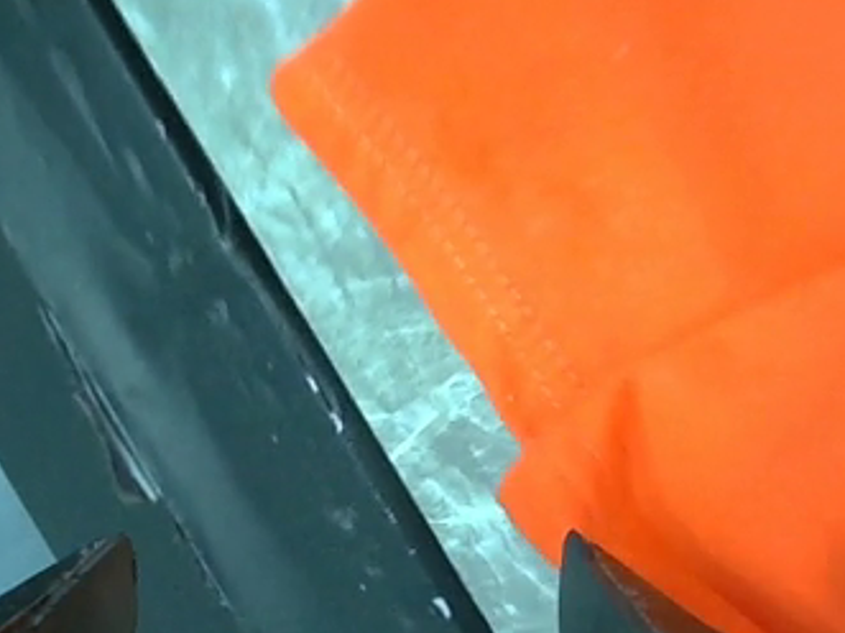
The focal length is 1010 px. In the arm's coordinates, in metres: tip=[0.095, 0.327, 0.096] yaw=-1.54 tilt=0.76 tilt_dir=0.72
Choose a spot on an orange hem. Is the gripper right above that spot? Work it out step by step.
Orange hem: at (818, 159)
Where the gripper would land: (508, 450)
Error right in the image ≈ 0.048 m
Error up in the image ≈ 0.056 m
Image right, in the arm's axes = (cos(yaw), sin(yaw)) = (cos(-1.54), sin(-1.54)) = (0.031, -1.000)
Image up, in the arm's axes = (-sin(yaw), cos(yaw)) = (1.000, 0.031)
Move = error right × image right + error up × image up = 0.048 × (0.031, -1.000) + 0.056 × (1.000, 0.031) = (0.057, -0.046) m
Goal = tip + move = (0.095, 0.327) + (0.057, -0.046) = (0.152, 0.281) m
Distance to move = √(0.057² + (-0.046)²) = 0.073 m
Lined up (within 0.02 m)? 0.073 ≥ 0.02, so no
